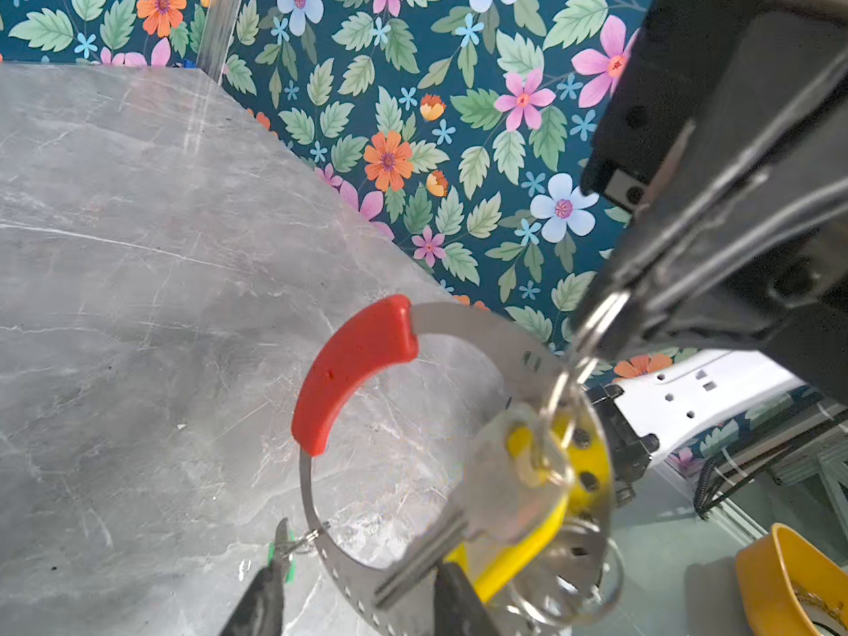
Operator: Looking at the picture, would you say the red sleeve at x=350, y=371 is left or right of the yellow tag at x=547, y=524?
Robot: Left.
Operator: would the yellow tag at x=547, y=524 travel farther from the camera or closer to it on its way to the red sleeve at x=350, y=371?
Robot: Farther.
Operator: To get to the yellow tag at x=547, y=524, does the red sleeve at x=350, y=371 need to travel up or down in the frame?
Robot: Down.
